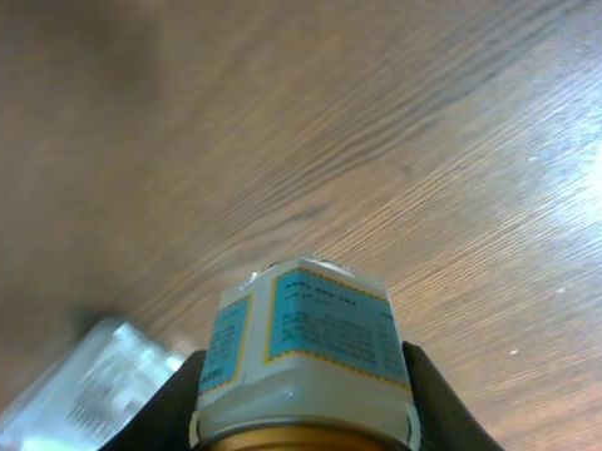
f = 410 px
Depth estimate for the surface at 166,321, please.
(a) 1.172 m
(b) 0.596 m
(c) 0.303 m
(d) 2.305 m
c
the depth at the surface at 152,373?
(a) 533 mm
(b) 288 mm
b
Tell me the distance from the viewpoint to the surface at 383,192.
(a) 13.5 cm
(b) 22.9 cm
b
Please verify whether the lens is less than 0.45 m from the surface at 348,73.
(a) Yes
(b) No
a
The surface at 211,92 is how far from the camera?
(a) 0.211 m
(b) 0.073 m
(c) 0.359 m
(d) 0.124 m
a
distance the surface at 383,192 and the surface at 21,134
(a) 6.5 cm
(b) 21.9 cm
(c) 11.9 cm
b
